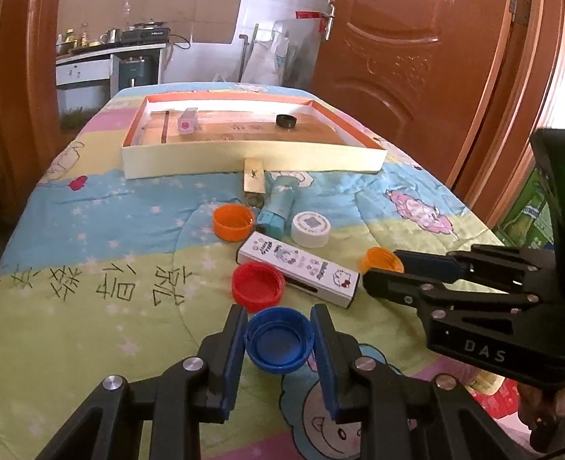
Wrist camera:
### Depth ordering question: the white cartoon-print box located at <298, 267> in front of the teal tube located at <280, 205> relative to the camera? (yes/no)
yes

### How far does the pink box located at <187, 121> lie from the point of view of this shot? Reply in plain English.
The pink box located at <187, 121> sits about 299mm away.

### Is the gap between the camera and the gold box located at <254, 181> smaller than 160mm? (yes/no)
no

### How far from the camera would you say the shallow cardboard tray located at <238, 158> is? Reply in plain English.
I'd estimate 256mm.

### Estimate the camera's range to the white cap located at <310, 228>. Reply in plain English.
About 195mm.

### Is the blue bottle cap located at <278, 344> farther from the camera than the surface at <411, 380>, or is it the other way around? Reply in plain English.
The blue bottle cap located at <278, 344> is further.

